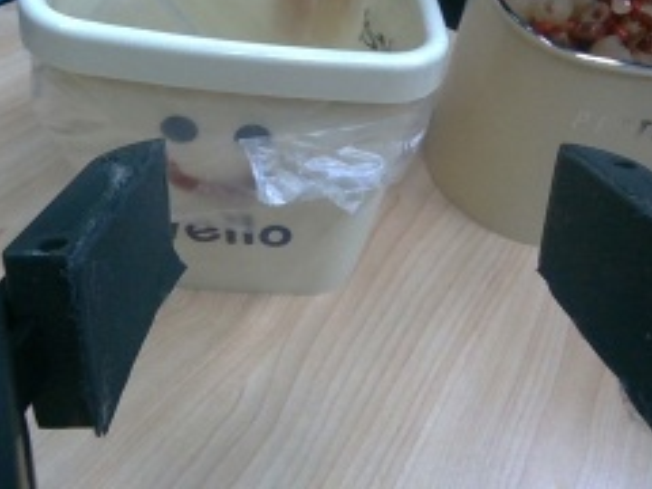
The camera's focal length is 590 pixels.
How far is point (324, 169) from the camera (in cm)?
22.2
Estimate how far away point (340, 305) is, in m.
0.300
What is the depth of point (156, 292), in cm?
9.5
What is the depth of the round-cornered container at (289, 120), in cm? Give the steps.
Real span ≈ 14.4 cm
Edges: (34, 57), (426, 122)
Apparent span = sqrt((426 - 34)^2 + (122 - 57)^2) = 397 px
Distance = focal length * real span / apparent span = 590 * 14.4 / 397 = 21.4 cm
